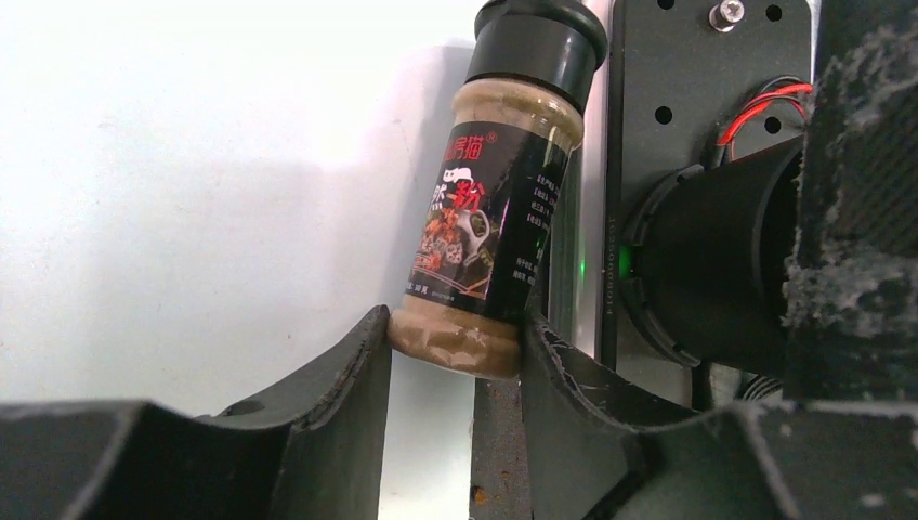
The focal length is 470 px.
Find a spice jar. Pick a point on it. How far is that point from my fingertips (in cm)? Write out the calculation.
Where the fingertips would meet: at (456, 317), depth ≈ 14.9 cm
Spice jar: at (540, 53), depth ≈ 12.6 cm
Forward = object depth − fingertip depth = 12.6 − 14.9 = -2.3 cm
Right of the fingertips ≈ 2.3 cm
Down from the fingertips ≈ -7.4 cm
Total distance = √(forward² + right² + down²) = √((-2.3)² + 2.3² + (-7.4)²) = 8.1 cm
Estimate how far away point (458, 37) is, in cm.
16.1
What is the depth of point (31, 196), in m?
0.144
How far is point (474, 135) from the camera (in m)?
0.129
